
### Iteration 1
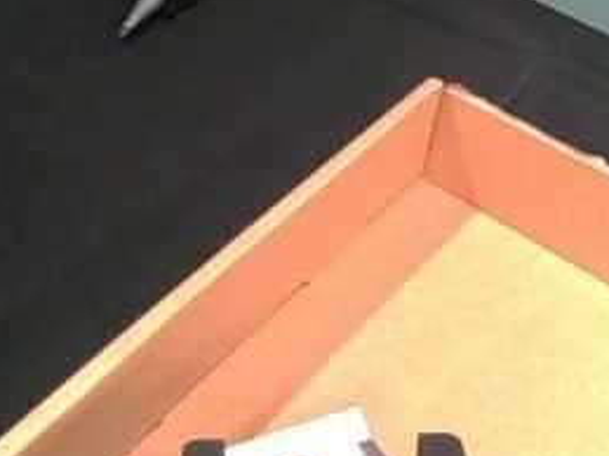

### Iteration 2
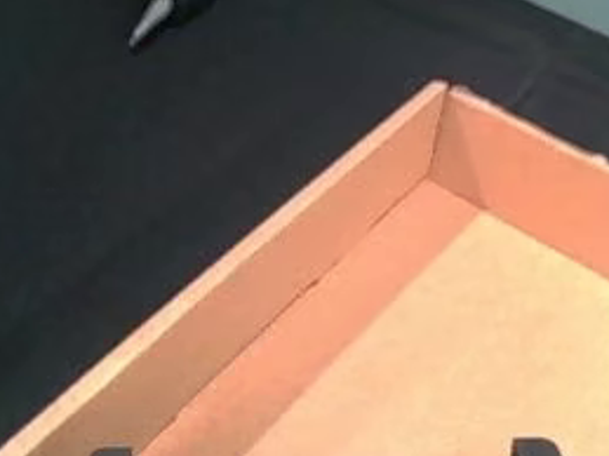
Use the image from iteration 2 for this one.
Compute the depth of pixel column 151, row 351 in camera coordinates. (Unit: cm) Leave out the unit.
22.4

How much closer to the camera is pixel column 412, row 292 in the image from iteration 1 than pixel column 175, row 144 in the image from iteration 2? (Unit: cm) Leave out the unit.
4.5

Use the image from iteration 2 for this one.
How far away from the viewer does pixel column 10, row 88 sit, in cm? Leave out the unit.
34.4

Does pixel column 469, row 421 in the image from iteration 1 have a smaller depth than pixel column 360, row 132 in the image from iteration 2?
Yes

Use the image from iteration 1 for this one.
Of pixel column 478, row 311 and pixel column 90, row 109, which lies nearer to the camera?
pixel column 478, row 311

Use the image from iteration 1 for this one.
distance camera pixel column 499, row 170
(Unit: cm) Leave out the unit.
30.2

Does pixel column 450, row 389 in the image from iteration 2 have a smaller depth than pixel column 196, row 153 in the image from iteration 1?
Yes

